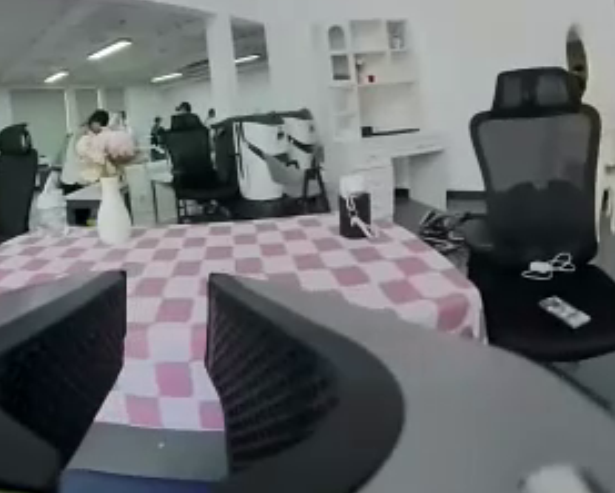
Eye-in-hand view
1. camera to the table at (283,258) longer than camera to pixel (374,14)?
no
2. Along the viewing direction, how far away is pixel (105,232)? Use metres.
About 0.87m.
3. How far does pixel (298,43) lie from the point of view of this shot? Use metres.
I'd estimate 3.50m.
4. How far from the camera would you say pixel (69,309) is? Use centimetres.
Close to 7cm.
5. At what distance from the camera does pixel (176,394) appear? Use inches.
Approximately 24in.
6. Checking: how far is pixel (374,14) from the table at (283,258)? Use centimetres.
approx 333cm
